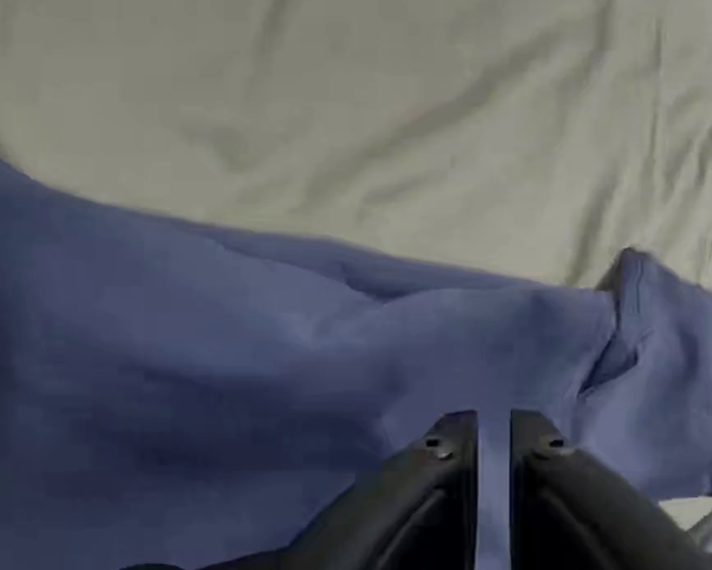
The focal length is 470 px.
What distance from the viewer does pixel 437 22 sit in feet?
0.64

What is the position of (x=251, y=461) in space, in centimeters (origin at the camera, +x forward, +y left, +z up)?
(14.4, 3.5, -5.6)

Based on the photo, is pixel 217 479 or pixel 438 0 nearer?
pixel 217 479

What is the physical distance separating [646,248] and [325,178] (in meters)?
0.22

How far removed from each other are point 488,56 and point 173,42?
0.15 metres

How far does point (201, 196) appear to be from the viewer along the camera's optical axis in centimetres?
14.4

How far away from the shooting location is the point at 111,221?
0.422 ft

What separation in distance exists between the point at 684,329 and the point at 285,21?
26.9cm

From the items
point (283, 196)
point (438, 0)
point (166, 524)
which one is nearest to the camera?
point (166, 524)

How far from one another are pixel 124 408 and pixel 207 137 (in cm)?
8.6

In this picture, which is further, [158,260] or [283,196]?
[283,196]

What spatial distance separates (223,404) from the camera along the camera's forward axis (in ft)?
0.46

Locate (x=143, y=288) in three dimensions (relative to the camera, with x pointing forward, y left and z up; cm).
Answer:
(13.1, 6.2, -0.3)

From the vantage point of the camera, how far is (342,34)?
17.1 cm

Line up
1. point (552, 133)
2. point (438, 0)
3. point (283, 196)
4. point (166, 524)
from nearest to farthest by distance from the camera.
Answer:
point (166, 524), point (283, 196), point (438, 0), point (552, 133)

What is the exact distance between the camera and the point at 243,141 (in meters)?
0.15

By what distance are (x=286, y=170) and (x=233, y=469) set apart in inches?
3.87

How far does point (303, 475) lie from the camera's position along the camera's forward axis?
151 mm

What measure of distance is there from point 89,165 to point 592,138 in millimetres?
258

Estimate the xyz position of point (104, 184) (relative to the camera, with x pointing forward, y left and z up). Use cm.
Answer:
(12.9, 7.7, 2.6)

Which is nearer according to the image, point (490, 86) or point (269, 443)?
point (269, 443)

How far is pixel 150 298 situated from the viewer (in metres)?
0.13

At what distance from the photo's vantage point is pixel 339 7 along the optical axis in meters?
0.17
